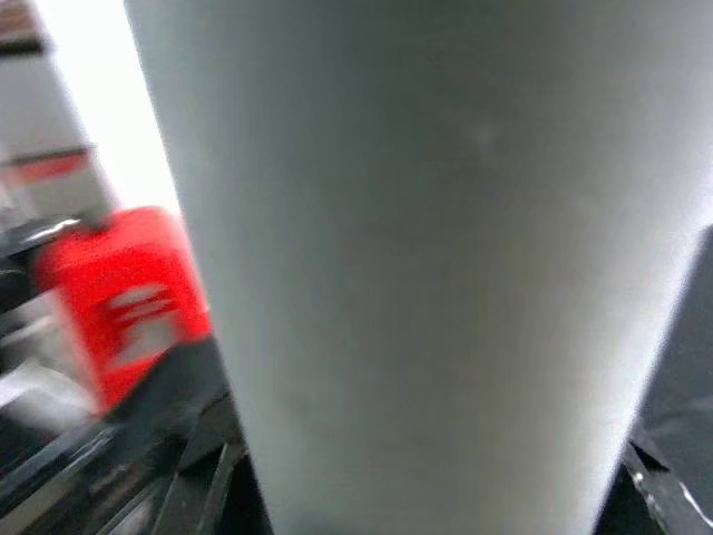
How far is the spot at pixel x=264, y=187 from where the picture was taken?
Roughly 0.043 m from the viewpoint.
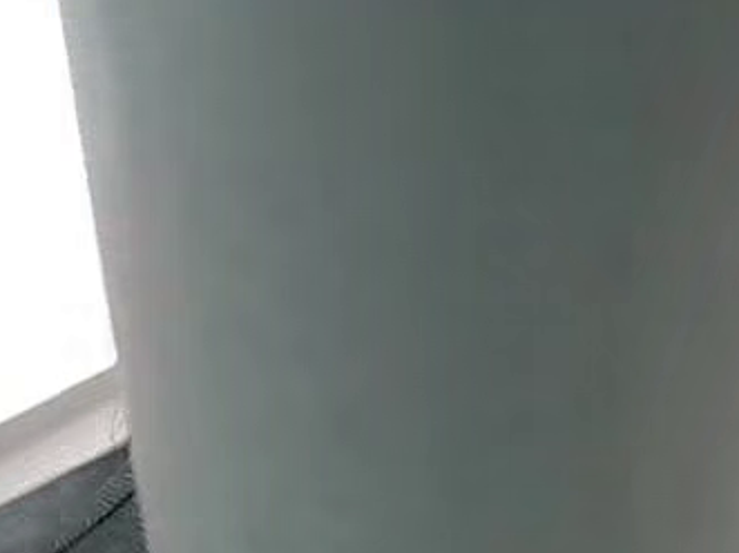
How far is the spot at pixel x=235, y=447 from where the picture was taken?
Roughly 0.049 m from the viewpoint.
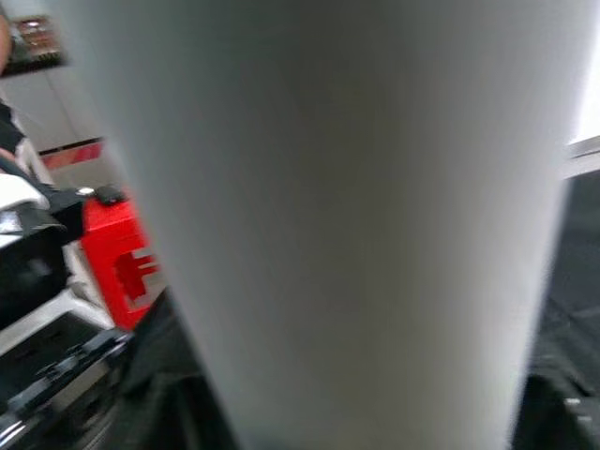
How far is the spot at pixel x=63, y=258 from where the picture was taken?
Roughly 0.128 m from the viewpoint.
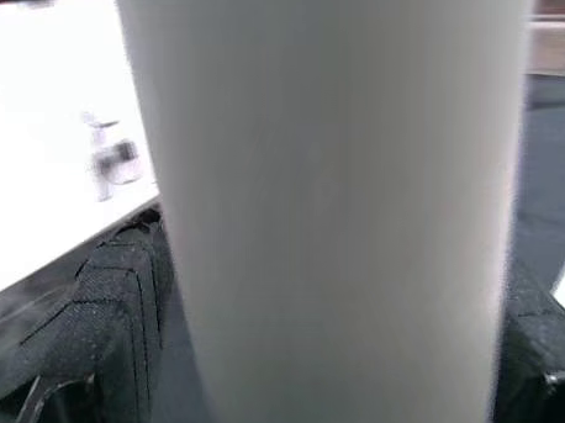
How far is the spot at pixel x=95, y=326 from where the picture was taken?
Roughly 0.064 m from the viewpoint.
